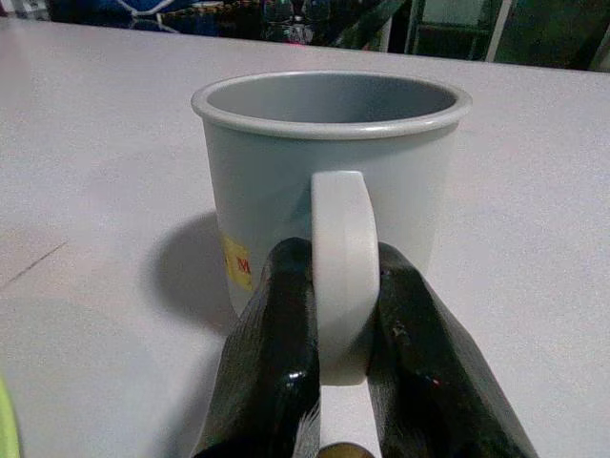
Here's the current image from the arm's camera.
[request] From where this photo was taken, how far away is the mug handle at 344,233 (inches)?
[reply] Roughly 2.9 inches.
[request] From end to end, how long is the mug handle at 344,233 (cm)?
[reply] Roughly 4.9 centimetres.
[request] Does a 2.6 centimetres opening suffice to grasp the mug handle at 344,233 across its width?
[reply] Yes.
